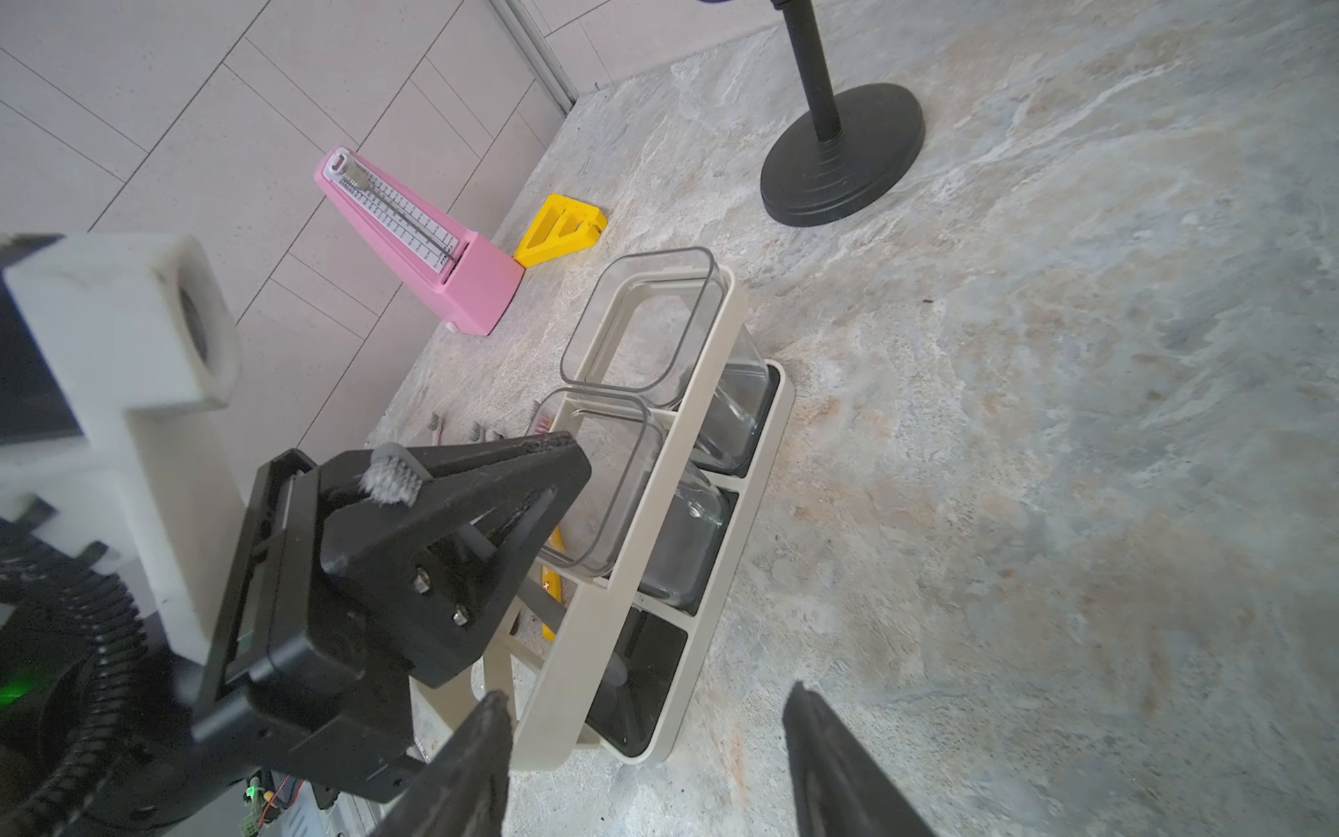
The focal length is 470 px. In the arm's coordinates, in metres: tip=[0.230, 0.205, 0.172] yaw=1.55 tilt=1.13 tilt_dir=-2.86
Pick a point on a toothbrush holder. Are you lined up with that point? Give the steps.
Toothbrush holder: pixel (572, 653)
Spot straight below the gripper: (844, 748)
Error right in the picture ≈ -0.072 m
Error up in the picture ≈ 0.028 m
Picture right, in the arm's axes = (cos(yaw), sin(yaw)) = (cos(1.55), sin(1.55)) = (0.021, 1.000)
Picture up, in the arm's axes = (-sin(yaw), cos(yaw)) = (-1.000, 0.021)
Move = error right × picture right + error up × picture up = -0.072 × (0.021, 1.000) + 0.028 × (-1.000, 0.021) = (-0.030, -0.071) m
Target = tip + move = (0.230, 0.205) + (-0.030, -0.071) = (0.200, 0.134) m
Distance to move = √((-0.030)² + (-0.071)²) = 0.077 m
Lined up (within 0.02 m)? 0.077 ≥ 0.02, so no
